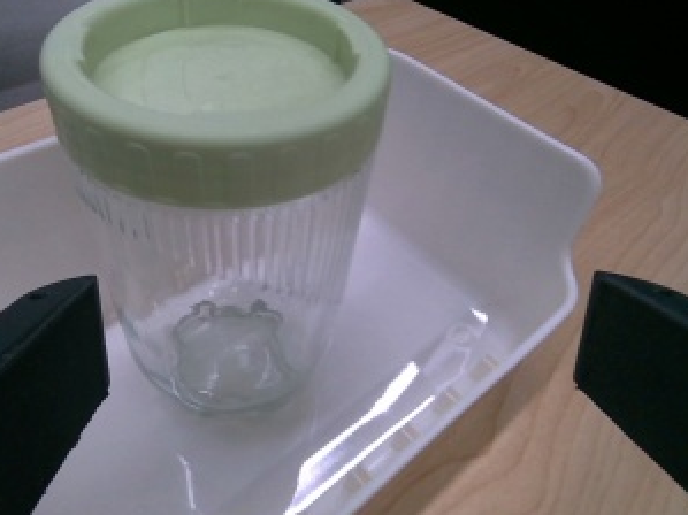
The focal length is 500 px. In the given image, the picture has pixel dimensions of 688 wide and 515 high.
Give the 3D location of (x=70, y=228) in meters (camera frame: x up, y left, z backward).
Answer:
(0.011, 0.103, -0.177)

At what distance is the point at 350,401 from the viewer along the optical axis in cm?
20.8

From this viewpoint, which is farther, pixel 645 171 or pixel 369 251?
pixel 645 171

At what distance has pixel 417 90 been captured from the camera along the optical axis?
0.748 feet

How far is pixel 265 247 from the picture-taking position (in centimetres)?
11.2

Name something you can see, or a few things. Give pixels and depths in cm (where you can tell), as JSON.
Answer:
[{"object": "tray", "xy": [493, 205], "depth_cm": 22.4}, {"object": "clear ribbed glass jar", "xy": [231, 288]}]

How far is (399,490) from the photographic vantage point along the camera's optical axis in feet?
0.617

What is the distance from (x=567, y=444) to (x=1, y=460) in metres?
0.210

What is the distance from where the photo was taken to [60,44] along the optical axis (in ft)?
0.343

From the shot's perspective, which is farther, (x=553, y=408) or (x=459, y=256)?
(x=459, y=256)

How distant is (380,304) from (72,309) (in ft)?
0.596

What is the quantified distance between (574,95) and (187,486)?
40.7cm

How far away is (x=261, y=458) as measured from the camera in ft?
0.612

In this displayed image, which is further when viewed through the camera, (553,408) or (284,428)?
(553,408)

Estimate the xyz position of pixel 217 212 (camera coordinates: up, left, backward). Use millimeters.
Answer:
(9, 26, -99)

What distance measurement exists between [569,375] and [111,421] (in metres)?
0.198

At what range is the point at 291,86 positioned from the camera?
0.391ft

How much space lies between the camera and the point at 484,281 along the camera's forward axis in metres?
0.244
